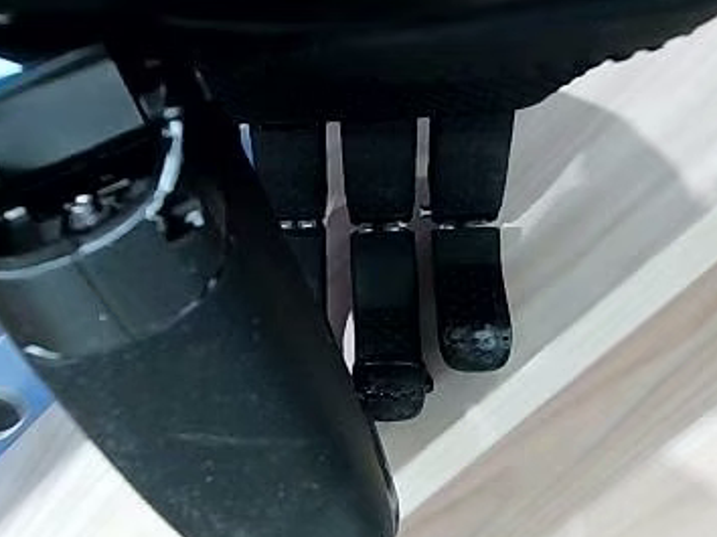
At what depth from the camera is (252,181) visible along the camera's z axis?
6.3cm

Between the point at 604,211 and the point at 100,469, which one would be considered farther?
the point at 100,469

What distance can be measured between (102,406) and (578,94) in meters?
0.141

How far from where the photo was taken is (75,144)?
5.4 cm

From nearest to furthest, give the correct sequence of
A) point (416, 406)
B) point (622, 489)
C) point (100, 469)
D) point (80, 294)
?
point (80, 294)
point (416, 406)
point (100, 469)
point (622, 489)

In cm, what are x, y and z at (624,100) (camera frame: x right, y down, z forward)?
(6.3, -4.0, 15.2)

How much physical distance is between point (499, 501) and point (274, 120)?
416 mm

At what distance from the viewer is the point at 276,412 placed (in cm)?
6.7

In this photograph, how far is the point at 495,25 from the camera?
0.056m

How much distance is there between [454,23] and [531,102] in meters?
0.033

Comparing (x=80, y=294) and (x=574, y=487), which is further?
(x=574, y=487)

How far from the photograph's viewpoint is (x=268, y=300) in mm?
63

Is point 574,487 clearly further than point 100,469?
Yes

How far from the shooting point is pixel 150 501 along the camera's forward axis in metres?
0.071

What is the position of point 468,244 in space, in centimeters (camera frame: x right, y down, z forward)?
(2.4, -0.5, 13.6)

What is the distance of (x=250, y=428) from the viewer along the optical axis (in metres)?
0.067

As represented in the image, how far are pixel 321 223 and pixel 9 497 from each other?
0.534 feet

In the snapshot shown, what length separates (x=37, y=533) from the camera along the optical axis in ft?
0.602

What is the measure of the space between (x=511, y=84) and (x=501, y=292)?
6.8cm

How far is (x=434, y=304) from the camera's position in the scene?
134mm

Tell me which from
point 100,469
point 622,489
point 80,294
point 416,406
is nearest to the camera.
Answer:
point 80,294

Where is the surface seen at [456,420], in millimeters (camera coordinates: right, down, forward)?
(21, 33, 134)

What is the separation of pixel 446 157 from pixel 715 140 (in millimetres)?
58
